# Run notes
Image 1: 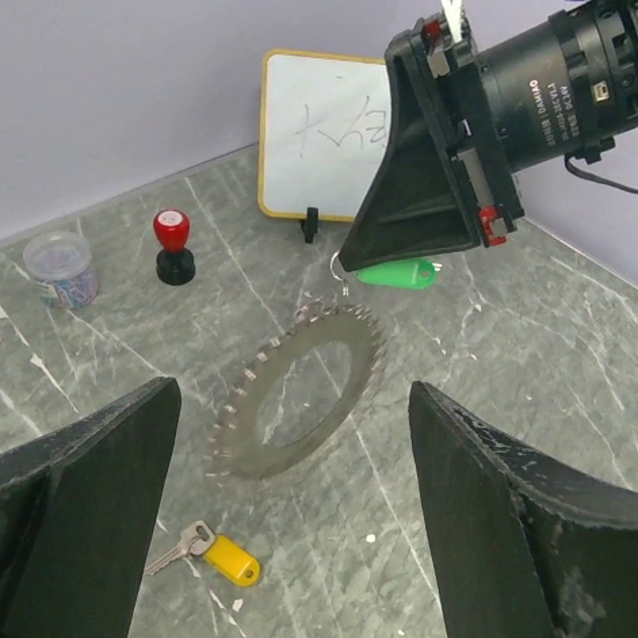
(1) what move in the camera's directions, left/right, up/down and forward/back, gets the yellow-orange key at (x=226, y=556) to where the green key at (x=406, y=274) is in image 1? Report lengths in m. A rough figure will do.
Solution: right: 0.12 m, up: 0.20 m and back: 0.08 m
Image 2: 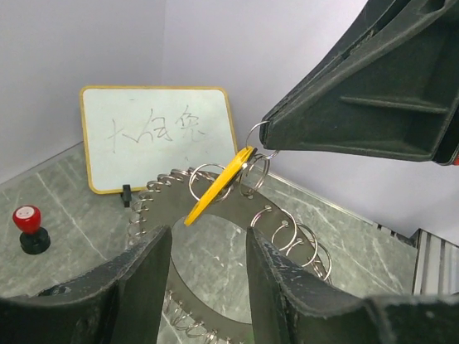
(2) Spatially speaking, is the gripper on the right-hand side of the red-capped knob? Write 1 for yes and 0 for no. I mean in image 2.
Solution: 1
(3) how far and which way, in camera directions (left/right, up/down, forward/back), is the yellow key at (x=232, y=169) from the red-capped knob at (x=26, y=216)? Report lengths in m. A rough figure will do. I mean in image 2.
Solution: right: 0.28 m, up: 0.04 m and back: 0.31 m
